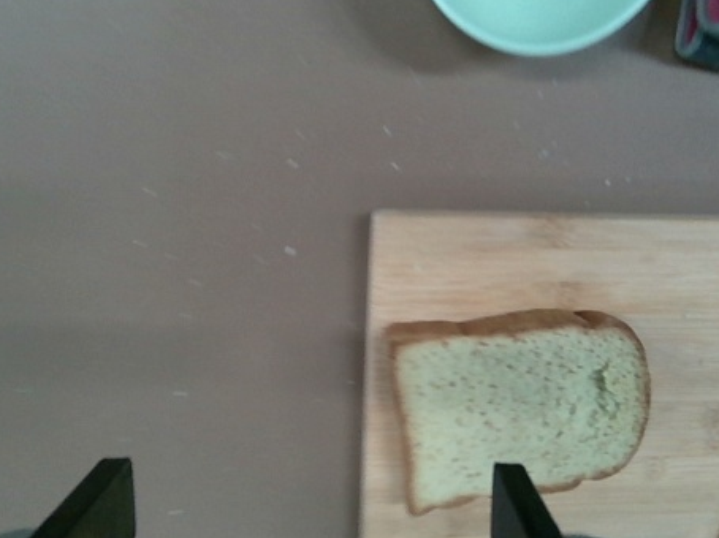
Must the end effector translate rightward to align with the wooden cutting board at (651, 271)? (Y/N) Y
From the wrist camera's point of view, how high or low is the wooden cutting board relative to the gripper's aim? [millimetres] 30 up
how much further forward from fingertips to the wooden cutting board
[millimetres] Leave out the unit. 178
